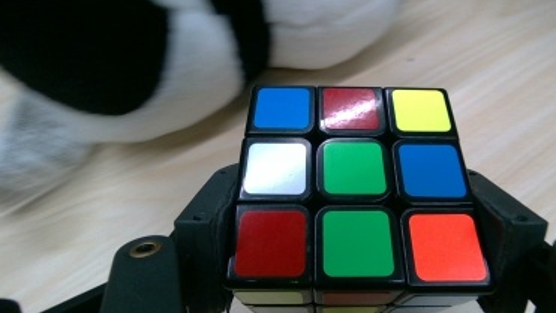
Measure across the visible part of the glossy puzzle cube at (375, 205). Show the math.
Actual size ≈ 4.9 cm
Edges: (237, 203), (472, 207)
Size in the image = √((472 − 237)² + (207 − 203)²) = 235 px
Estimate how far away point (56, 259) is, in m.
0.148
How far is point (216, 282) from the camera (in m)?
0.065
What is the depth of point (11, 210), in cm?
16.3
